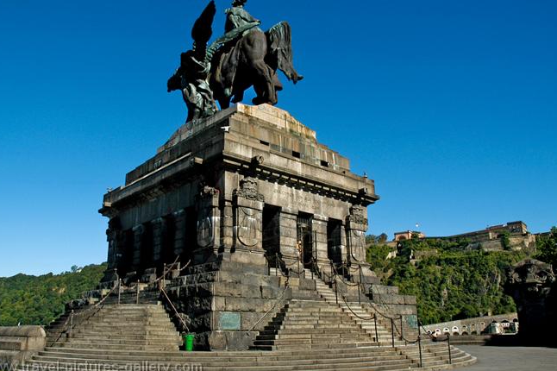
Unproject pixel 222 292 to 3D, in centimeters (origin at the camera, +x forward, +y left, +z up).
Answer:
(1625, 172, -324)

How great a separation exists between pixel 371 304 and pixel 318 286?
2.16 m

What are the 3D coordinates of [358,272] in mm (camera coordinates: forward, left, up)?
(23179, -3447, -3746)

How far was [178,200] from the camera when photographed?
882 inches

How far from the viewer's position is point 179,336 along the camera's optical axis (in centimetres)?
1627

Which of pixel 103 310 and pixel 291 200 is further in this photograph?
pixel 291 200

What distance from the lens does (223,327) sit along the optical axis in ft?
52.1

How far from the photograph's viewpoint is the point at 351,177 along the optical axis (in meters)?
24.8

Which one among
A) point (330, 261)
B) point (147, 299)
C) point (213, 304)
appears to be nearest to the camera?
point (213, 304)

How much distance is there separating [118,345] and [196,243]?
6255 millimetres

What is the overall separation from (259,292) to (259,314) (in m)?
0.74

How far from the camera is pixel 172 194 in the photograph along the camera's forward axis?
22927 mm

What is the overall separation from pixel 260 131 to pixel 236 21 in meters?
7.02

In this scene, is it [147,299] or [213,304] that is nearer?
[213,304]

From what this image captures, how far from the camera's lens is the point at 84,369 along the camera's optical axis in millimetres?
13831

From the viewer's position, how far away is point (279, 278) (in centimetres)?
1881

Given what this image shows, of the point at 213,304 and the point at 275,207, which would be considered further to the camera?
the point at 275,207

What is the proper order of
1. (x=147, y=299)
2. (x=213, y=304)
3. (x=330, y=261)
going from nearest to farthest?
(x=213, y=304)
(x=147, y=299)
(x=330, y=261)

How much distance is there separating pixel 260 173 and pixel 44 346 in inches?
379

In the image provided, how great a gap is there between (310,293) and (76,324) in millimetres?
8226

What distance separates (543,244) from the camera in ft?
175

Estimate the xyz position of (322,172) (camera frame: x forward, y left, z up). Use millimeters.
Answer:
(23260, -1894, 546)

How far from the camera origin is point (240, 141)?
20633 millimetres
